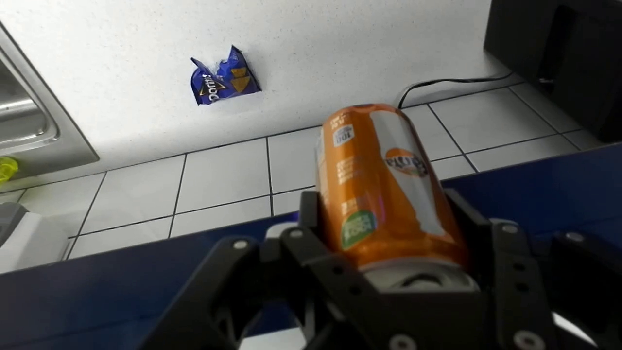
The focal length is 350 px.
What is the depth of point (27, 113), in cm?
84.5
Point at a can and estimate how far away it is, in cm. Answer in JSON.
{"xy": [389, 225], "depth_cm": 12.3}
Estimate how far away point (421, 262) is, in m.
0.115
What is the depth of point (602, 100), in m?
0.526
